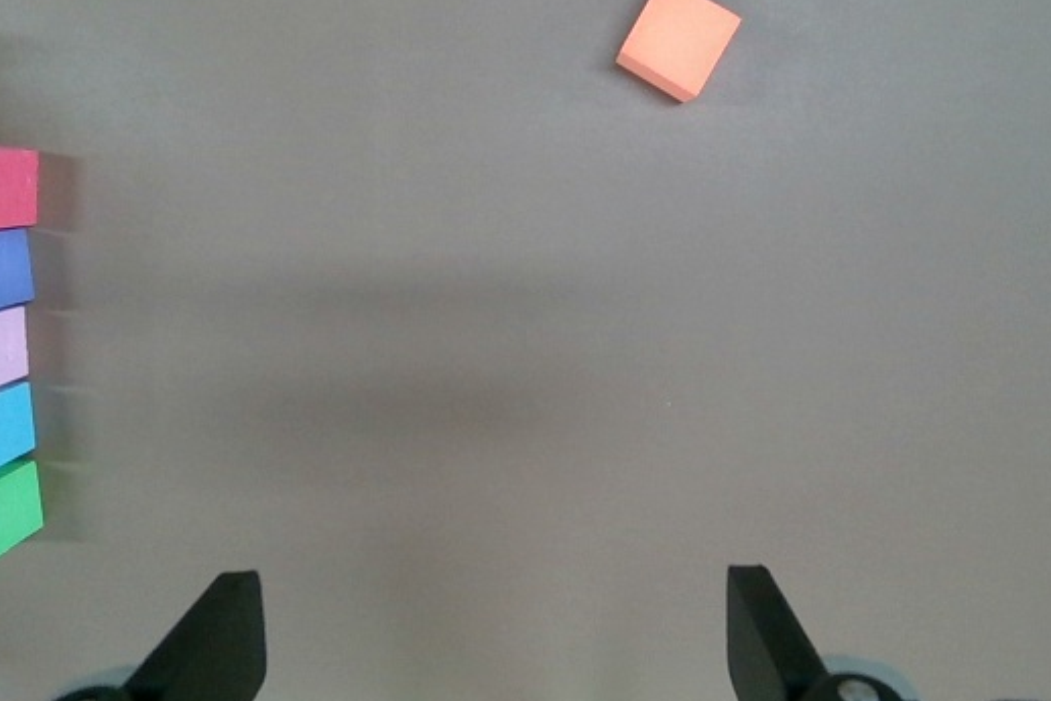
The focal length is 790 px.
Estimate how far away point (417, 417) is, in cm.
65.3
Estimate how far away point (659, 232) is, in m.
0.619
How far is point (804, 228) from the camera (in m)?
0.614
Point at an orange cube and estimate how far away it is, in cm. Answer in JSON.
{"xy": [679, 37], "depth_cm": 53.7}
